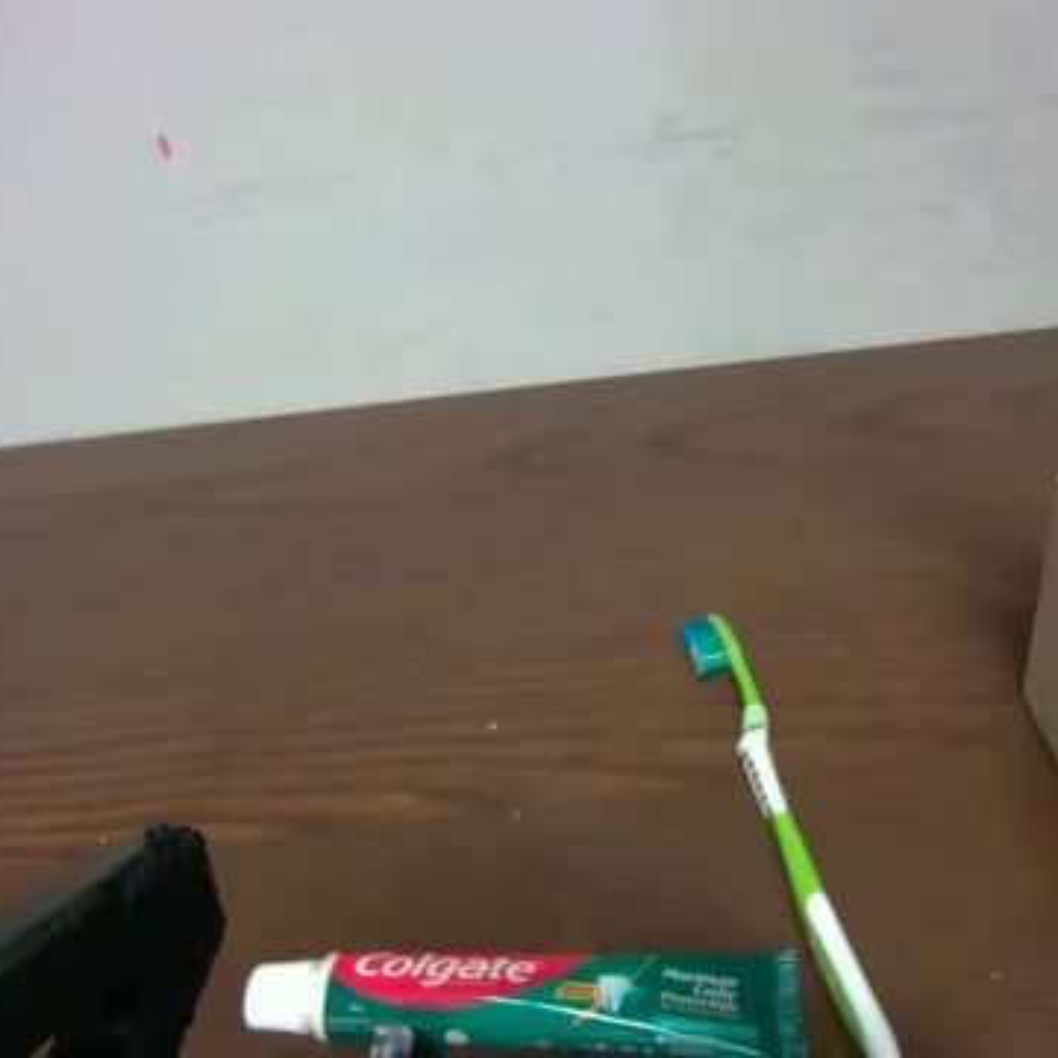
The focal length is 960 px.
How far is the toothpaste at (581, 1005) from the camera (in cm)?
25.7
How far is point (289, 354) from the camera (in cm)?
59.7
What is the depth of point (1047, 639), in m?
0.317
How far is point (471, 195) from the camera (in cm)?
55.7
